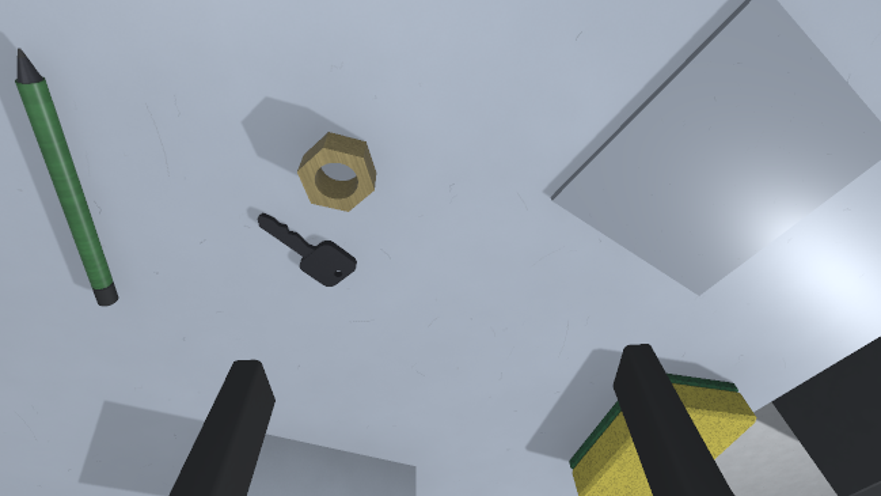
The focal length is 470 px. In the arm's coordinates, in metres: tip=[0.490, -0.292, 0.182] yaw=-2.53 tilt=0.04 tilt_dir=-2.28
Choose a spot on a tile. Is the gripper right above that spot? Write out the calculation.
Tile: at (728, 150)
Going straight down, the gripper lands at: (428, 145)
Gap right in the image: about 0.126 m
Gap up in the image: about -0.007 m
Image right, in the arm's axes = (cos(yaw), sin(yaw)) = (cos(-2.53), sin(-2.53)) = (-0.819, -0.574)
Image up, in the arm's axes = (-sin(yaw), cos(yaw)) = (0.574, -0.819)
Move = gap right * image right + gap up * image up = 0.126 * (-0.819, -0.574) + (-0.007) * (0.574, -0.819) = (-0.107, -0.067) m
Target = tip + move = (0.490, -0.292) + (-0.107, -0.067) = (0.383, -0.359) m
Distance to move = sqrt((-0.107)^2 + (-0.067)^2) = 0.126 m
Lined up (within 0.02 m)? 0.126 >= 0.02, so no
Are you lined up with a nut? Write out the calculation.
Nut: at (334, 188)
Going straight down, the gripper lands at: (428, 145)
Gap right in the image: about -0.038 m
Gap up in the image: about -0.015 m
Image right, in the arm's axes = (cos(yaw), sin(yaw)) = (cos(-2.53), sin(-2.53)) = (-0.819, -0.574)
Image up, in the arm's axes = (-sin(yaw), cos(yaw)) = (0.574, -0.819)
Move = gap right * image right + gap up * image up = -0.038 * (-0.819, -0.574) + (-0.015) * (0.574, -0.819) = (0.023, 0.034) m
Target = tip + move = (0.490, -0.292) + (0.023, 0.034) = (0.513, -0.258) m
Distance to move = sqrt(0.023^2 + 0.034^2) = 0.041 m
Lined up (within 0.02 m)? 0.041 >= 0.02, so no
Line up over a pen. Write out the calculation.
Pen: at (64, 177)
Going straight down, the gripper lands at: (428, 145)
Gap right in the image: about -0.137 m
Gap up in the image: about -0.003 m
Image right, in the arm's axes = (cos(yaw), sin(yaw)) = (cos(-2.53), sin(-2.53)) = (-0.819, -0.574)
Image up, in the arm's axes = (-sin(yaw), cos(yaw)) = (0.574, -0.819)
Move = gap right * image right + gap up * image up = -0.137 * (-0.819, -0.574) + (-0.003) * (0.574, -0.819) = (0.110, 0.081) m
Target = tip + move = (0.490, -0.292) + (0.110, 0.081) = (0.600, -0.211) m
Distance to move = sqrt(0.110^2 + 0.081^2) = 0.137 m
Lined up to begin with (within 0.02 m)? 0.137 >= 0.02, so no
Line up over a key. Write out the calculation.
Key: at (312, 256)
Going straight down, the gripper lands at: (428, 145)
Gap right in the image: about -0.053 m
Gap up in the image: about -0.052 m
Image right, in the arm's axes = (cos(yaw), sin(yaw)) = (cos(-2.53), sin(-2.53)) = (-0.819, -0.574)
Image up, in the arm's axes = (-sin(yaw), cos(yaw)) = (0.574, -0.819)
Move = gap right * image right + gap up * image up = -0.053 * (-0.819, -0.574) + (-0.052) * (0.574, -0.819) = (0.014, 0.073) m
Target = tip + move = (0.490, -0.292) + (0.014, 0.073) = (0.504, -0.219) m
Distance to move = sqrt(0.014^2 + 0.073^2) = 0.074 m
Lined up to begin with (within 0.02 m)? 0.074 >= 0.02, so no
